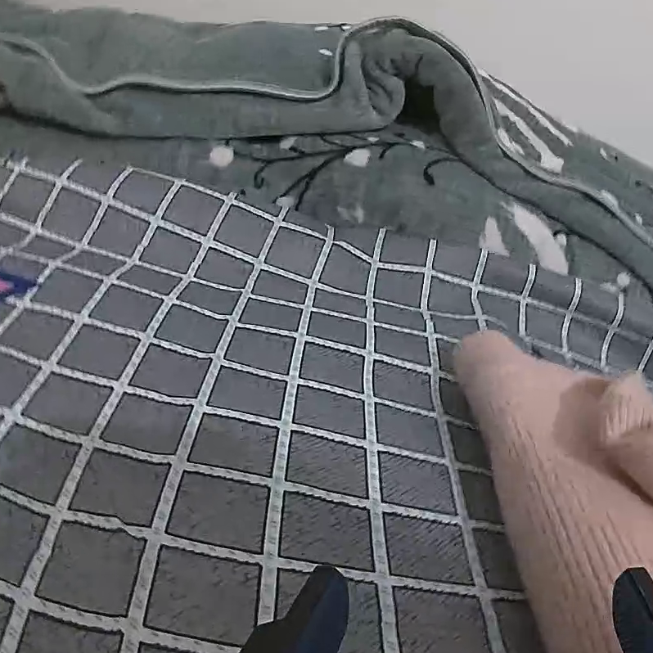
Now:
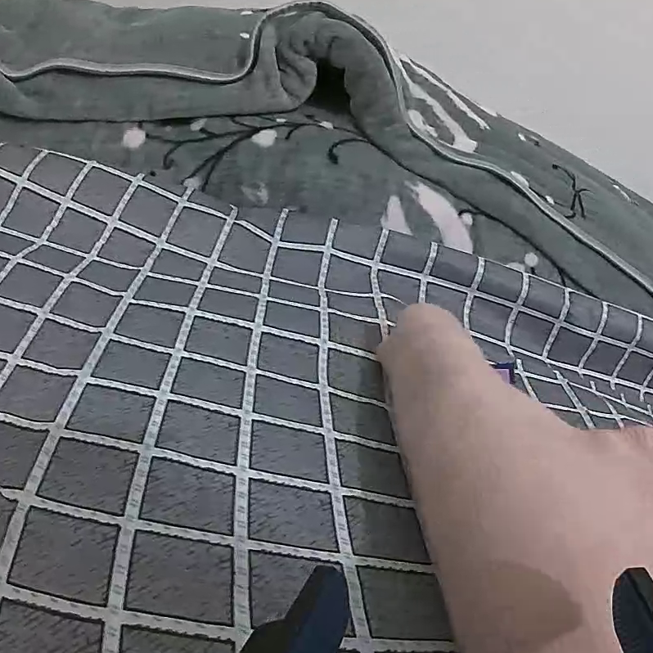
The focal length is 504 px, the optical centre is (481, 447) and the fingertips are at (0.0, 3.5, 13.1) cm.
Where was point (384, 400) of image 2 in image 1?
[482, 425]
